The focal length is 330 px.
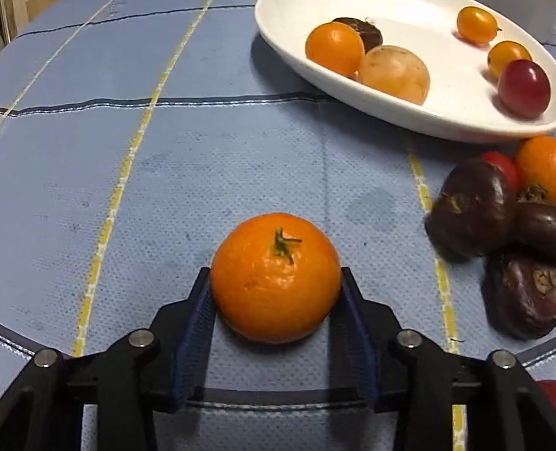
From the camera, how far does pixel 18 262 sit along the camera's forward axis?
13.7cm

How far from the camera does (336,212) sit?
149mm

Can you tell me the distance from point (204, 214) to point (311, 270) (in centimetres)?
7.0

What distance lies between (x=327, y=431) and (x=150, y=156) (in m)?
0.160

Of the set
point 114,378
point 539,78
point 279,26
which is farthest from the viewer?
point 279,26

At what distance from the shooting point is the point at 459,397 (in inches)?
2.62

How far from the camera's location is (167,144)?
0.175 m

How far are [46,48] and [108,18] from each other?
8.2 centimetres

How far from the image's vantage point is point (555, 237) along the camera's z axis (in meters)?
0.101

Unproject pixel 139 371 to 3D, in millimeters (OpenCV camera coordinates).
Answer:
(-33, 36, 69)

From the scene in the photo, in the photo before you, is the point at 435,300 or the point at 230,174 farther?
the point at 230,174

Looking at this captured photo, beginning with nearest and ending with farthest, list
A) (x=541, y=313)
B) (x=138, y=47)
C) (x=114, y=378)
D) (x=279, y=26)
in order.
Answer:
1. (x=114, y=378)
2. (x=541, y=313)
3. (x=279, y=26)
4. (x=138, y=47)

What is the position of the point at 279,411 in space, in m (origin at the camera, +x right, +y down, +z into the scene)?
(0.001, 0.069, 0.107)

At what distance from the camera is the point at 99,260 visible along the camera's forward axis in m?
0.139

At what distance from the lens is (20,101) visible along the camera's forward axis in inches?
8.34

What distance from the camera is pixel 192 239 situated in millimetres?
145

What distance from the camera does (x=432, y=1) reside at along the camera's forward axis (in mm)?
254

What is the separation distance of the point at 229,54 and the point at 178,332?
0.211 meters

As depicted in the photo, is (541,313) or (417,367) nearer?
(417,367)

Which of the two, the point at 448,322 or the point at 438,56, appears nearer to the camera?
the point at 448,322

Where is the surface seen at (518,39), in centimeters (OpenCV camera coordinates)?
(22.9, -16.8, 20.9)

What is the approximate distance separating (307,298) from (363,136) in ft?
0.363

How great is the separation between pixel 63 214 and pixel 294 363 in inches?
5.52
